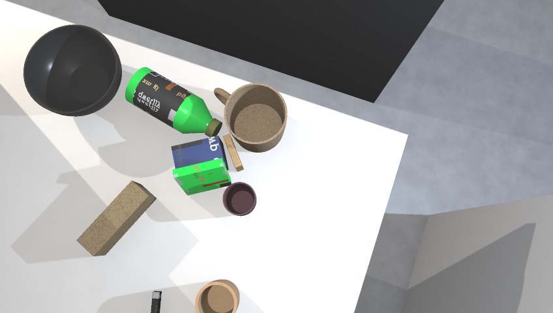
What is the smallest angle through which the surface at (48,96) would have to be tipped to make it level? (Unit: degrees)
57°.

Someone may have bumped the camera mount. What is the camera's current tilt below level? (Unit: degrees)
79°.

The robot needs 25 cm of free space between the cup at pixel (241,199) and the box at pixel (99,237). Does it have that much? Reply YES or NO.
NO.

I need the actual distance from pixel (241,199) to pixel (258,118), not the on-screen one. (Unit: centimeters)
13 cm.

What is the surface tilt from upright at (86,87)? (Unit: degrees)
90°.

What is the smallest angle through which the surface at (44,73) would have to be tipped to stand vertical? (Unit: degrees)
31°.

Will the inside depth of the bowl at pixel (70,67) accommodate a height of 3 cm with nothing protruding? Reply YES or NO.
YES.

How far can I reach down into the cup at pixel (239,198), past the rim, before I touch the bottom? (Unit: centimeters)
6 cm.

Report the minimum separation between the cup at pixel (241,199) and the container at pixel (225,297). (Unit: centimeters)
9 cm.

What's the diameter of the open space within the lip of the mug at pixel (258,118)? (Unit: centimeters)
9 cm.

